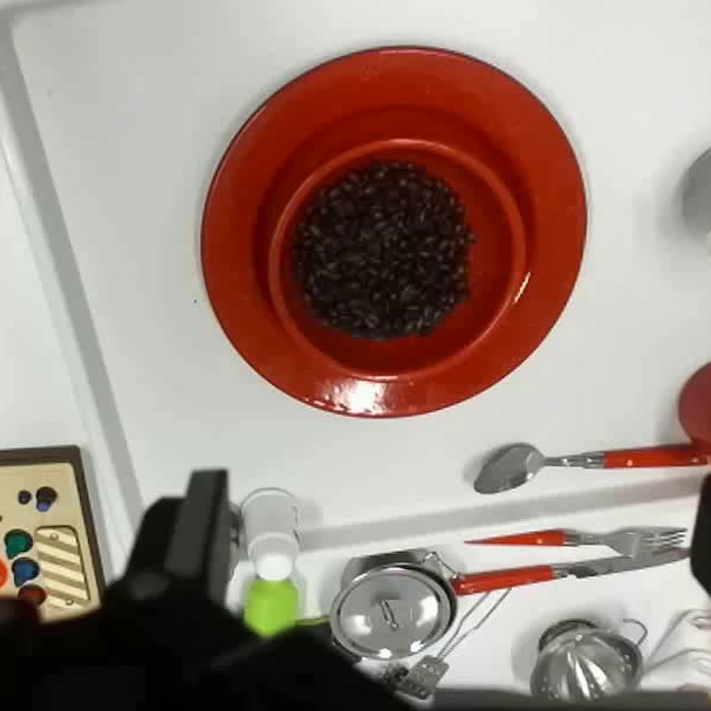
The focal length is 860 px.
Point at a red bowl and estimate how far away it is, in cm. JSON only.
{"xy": [501, 258], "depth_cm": 57.8}
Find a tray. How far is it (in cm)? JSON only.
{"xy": [636, 332], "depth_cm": 64.4}
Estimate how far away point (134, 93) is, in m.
0.557
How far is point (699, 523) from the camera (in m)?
0.162
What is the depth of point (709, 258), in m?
0.616
